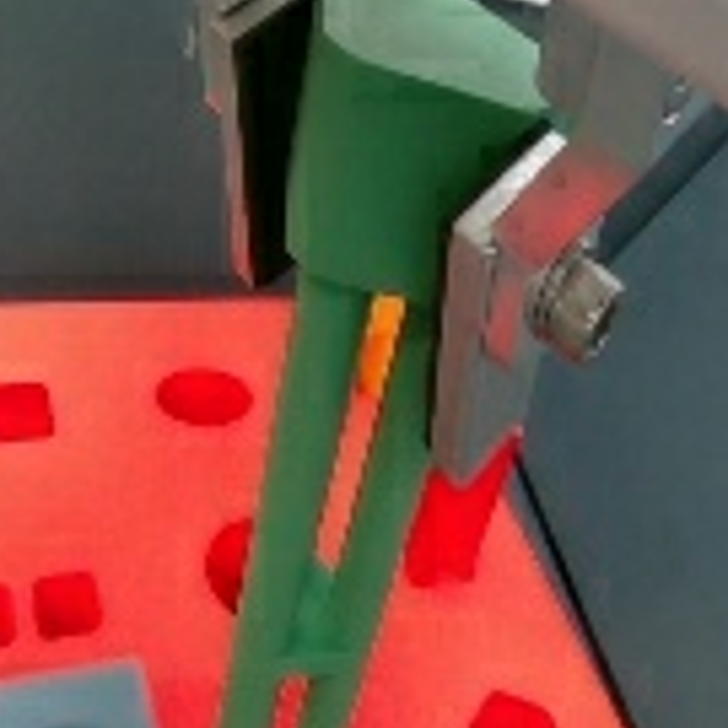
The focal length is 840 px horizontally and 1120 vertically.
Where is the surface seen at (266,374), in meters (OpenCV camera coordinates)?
(-0.040, 0.004, 0.343)

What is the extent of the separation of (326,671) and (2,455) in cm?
15.4

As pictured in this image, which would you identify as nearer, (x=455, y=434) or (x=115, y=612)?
(x=455, y=434)

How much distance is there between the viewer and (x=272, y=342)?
0.357 m

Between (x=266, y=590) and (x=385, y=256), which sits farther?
(x=266, y=590)

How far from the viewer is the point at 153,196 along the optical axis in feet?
1.256

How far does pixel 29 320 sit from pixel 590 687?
23.3 cm

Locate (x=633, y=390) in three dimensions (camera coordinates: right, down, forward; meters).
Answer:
(0.131, 0.011, 0.415)

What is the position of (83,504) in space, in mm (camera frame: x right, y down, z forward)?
(-93, 35, 274)

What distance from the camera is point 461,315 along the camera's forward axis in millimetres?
114

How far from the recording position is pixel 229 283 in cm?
40.9

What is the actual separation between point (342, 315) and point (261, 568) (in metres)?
0.046

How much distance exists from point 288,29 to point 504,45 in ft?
0.112

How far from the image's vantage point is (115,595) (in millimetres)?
254

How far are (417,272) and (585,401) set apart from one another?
318mm

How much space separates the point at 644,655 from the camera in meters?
0.351

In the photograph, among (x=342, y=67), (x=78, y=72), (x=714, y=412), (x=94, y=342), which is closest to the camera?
(x=342, y=67)

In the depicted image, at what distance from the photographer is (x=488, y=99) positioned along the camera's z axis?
119mm

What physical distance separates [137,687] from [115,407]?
0.141 metres

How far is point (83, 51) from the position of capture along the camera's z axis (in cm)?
35.5

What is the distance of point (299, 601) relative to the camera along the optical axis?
16.8 centimetres

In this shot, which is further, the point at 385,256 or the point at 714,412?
the point at 714,412

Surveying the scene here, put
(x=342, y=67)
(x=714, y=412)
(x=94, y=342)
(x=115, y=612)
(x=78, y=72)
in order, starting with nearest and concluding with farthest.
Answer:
(x=342, y=67), (x=115, y=612), (x=94, y=342), (x=78, y=72), (x=714, y=412)
